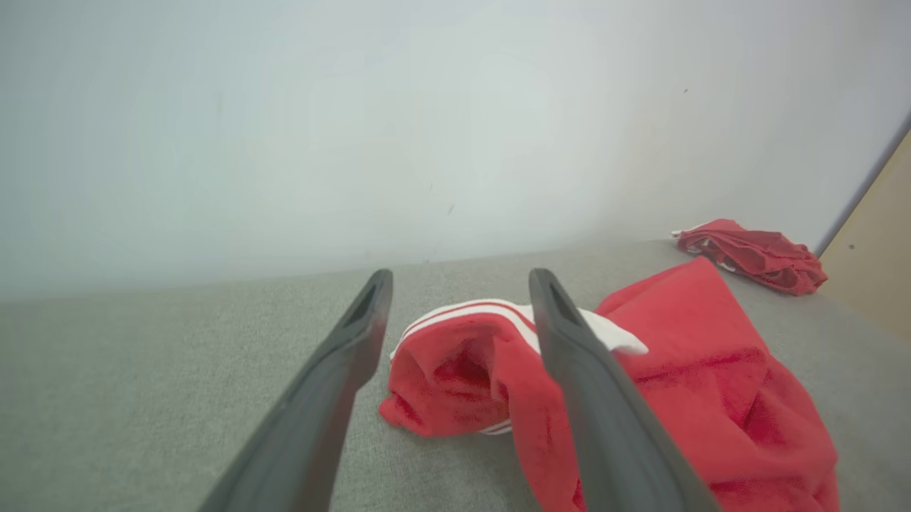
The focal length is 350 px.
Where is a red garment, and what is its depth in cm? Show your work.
Pixel: (754, 253)
Endpoints: (742, 274), (760, 231)
Size in the image = √((760 − 742)² + (274 − 231)²) = 47 px
Real size ≈ 5.8 cm
Depth = focal length × real size / size in the image = 350 × 5.8 / 47 = 43.2 cm
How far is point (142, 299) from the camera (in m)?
0.284
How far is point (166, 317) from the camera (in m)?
0.265
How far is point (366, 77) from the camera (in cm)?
39.3
